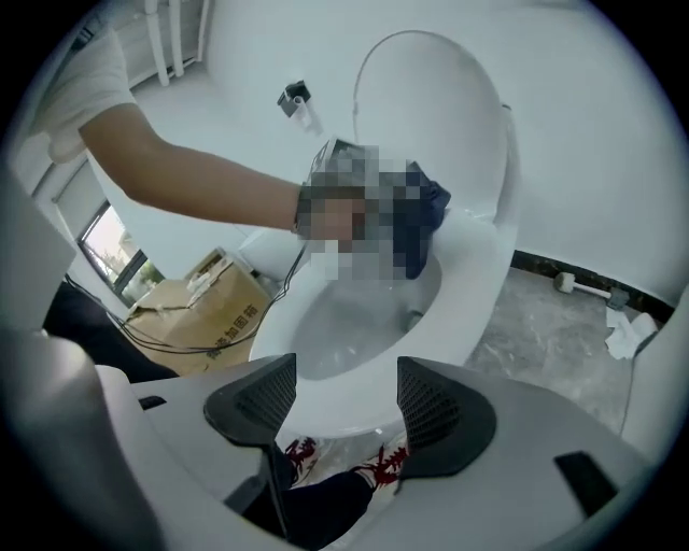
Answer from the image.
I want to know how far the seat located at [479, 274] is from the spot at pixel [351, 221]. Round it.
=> Best guess: 18 cm.
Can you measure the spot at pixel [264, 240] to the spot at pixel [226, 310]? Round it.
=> Looks like 60 cm.
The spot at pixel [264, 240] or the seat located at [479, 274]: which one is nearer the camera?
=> Going with the seat located at [479, 274].
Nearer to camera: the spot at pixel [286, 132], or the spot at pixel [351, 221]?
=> The spot at pixel [351, 221] is closer.
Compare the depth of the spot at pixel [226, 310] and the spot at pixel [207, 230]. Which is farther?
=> I think the spot at pixel [207, 230].
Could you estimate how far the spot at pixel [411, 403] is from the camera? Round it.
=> Close to 7 cm.
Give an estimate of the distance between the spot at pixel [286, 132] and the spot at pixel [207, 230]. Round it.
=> Somewhere around 114 cm.
